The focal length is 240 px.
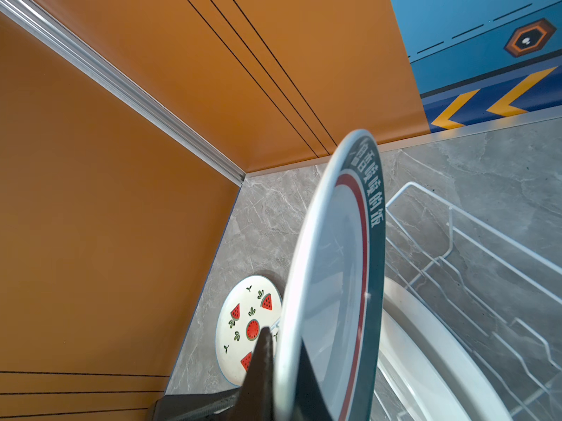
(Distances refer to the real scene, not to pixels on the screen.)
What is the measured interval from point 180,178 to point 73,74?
0.332 meters

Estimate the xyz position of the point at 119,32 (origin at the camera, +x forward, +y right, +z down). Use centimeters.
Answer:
(48.7, -34.0, -35.4)

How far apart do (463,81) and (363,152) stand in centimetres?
41.0

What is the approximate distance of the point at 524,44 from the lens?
1.039 feet

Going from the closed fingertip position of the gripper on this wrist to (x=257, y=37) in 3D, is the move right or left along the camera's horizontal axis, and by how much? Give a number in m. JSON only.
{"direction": "left", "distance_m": 0.040}

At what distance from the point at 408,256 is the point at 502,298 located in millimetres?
118

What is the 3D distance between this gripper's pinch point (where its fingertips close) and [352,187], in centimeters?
7.3

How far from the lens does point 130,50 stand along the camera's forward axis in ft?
1.713

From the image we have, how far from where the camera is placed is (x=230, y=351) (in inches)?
21.26

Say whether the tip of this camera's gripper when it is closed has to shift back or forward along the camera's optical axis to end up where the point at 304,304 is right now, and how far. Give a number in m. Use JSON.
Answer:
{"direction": "back", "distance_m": 0.032}

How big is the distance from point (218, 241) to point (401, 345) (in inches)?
27.52

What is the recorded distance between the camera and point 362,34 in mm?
362

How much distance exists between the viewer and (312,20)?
1.201ft

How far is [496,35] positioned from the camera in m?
0.317

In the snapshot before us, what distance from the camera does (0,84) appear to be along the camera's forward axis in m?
0.466

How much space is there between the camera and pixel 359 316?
0.160 meters

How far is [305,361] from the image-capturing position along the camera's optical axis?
0.243 ft

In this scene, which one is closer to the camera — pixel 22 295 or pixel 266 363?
pixel 266 363

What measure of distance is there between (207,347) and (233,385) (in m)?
0.128

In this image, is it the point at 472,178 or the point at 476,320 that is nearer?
the point at 476,320

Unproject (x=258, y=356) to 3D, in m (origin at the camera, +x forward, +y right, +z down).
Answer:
(0.078, -0.007, 0.044)

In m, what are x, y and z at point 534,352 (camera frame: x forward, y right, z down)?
(0.271, 0.283, 0.149)

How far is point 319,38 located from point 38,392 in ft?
2.828

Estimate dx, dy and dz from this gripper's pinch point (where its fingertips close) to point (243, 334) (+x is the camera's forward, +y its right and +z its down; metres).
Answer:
(0.440, -0.083, 0.212)

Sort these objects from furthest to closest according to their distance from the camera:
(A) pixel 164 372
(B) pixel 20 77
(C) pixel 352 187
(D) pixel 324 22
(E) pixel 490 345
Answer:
(A) pixel 164 372
(B) pixel 20 77
(D) pixel 324 22
(E) pixel 490 345
(C) pixel 352 187

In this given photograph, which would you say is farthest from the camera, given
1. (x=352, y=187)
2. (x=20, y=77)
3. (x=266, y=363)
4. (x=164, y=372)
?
(x=164, y=372)

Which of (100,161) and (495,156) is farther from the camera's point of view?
(100,161)
